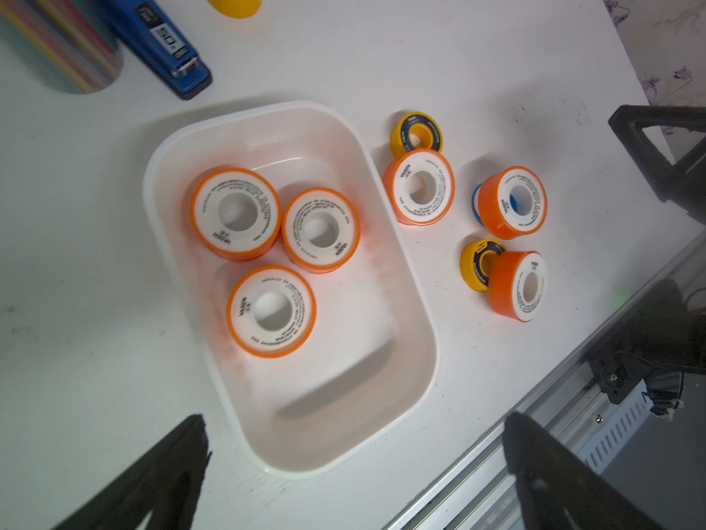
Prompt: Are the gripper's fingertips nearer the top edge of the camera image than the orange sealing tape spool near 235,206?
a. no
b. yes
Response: a. no

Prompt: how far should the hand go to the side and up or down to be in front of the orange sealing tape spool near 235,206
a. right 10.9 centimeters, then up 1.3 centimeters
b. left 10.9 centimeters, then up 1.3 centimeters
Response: b. left 10.9 centimeters, then up 1.3 centimeters

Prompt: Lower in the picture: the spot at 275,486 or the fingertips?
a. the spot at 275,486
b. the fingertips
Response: a. the spot at 275,486

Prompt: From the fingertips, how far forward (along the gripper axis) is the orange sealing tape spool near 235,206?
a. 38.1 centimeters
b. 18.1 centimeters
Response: b. 18.1 centimeters

